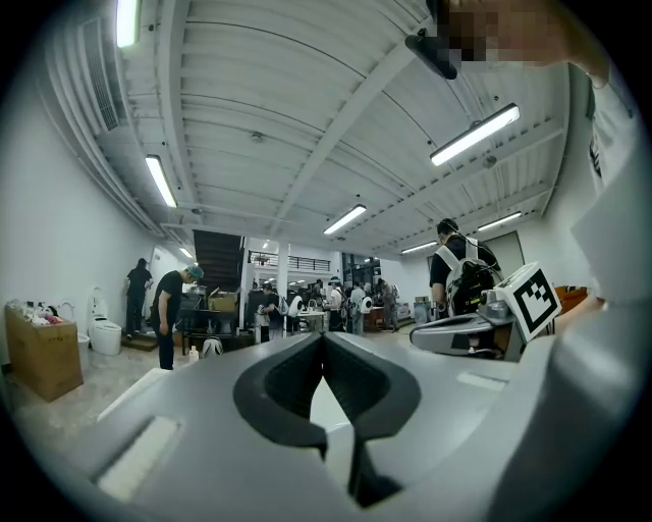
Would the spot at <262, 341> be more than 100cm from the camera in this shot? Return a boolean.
True

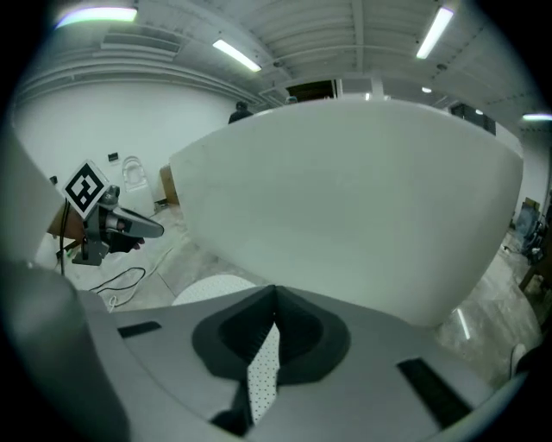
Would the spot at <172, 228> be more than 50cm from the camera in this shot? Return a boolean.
True

